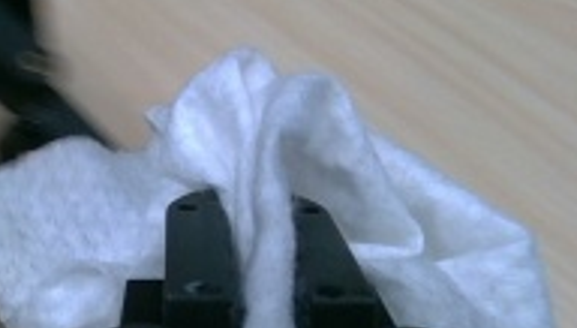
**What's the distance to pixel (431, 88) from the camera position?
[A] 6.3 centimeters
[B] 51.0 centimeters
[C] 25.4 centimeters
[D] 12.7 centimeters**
[C]

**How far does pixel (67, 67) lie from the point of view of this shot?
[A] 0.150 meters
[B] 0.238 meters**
[B]

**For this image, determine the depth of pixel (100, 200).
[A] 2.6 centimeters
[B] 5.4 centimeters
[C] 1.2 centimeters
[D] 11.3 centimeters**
[D]

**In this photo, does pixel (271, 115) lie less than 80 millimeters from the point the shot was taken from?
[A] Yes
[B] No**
[B]

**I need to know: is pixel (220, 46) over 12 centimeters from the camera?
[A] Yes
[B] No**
[A]

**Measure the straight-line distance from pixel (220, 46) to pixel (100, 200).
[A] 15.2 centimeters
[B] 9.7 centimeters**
[A]

